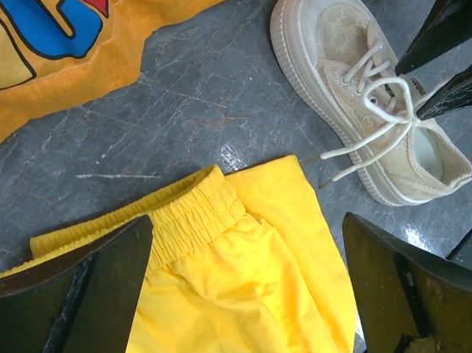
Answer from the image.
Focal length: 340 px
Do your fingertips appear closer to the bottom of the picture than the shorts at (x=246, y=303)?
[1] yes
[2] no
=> 2
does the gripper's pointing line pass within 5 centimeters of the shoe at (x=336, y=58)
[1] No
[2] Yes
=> 1
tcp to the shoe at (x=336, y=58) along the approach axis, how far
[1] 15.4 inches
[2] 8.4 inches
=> 2
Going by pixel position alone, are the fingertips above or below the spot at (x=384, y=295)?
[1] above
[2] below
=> 1
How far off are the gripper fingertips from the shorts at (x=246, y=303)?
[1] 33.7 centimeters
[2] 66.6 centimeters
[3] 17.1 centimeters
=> 3
